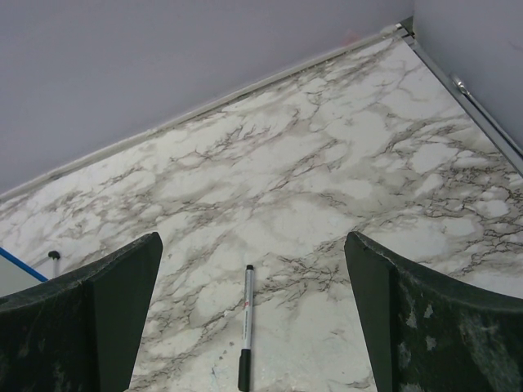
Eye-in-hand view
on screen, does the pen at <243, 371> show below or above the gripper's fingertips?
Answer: below
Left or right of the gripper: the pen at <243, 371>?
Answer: left
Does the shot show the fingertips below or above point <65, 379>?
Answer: above
